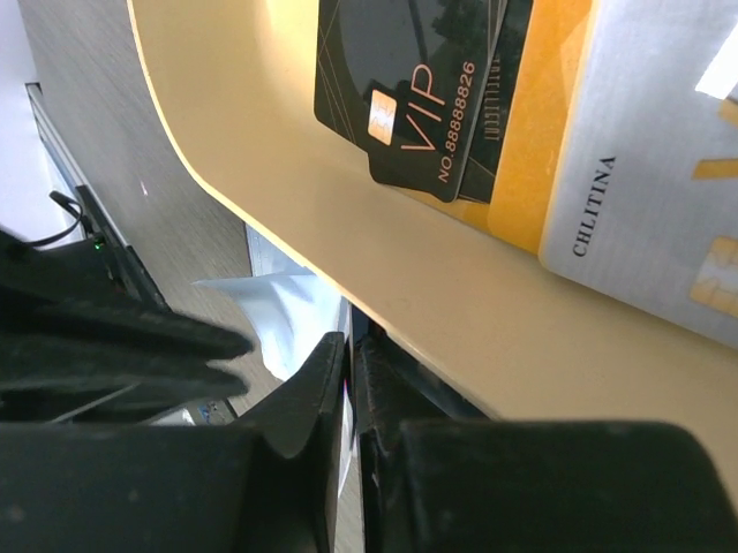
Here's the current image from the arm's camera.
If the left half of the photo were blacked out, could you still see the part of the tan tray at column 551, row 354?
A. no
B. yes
B
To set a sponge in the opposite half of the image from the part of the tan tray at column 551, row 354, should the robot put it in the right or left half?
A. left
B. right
A
